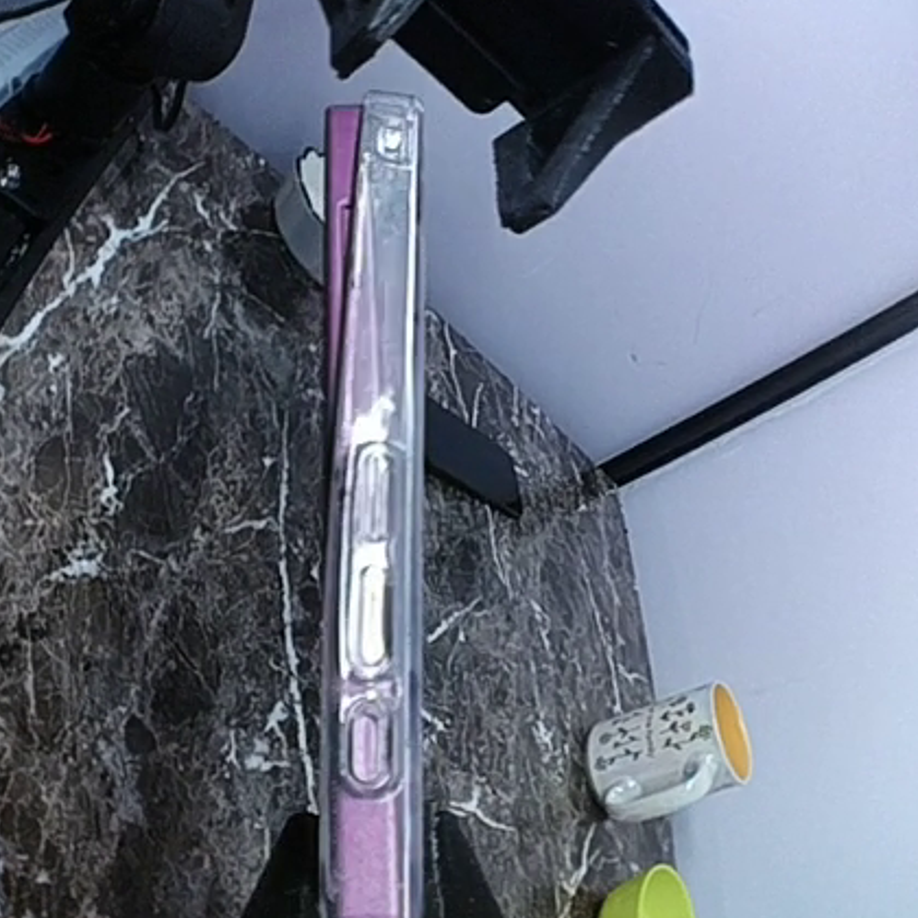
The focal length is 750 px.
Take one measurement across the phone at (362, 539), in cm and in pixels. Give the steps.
Physical size ≈ 1.1 cm
Opposite edges: (326, 539), (420, 539)
Size in the image = 420 - 326 = 94 px
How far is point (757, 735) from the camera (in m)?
0.663
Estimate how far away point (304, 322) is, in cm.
54.1
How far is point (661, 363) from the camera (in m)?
0.849
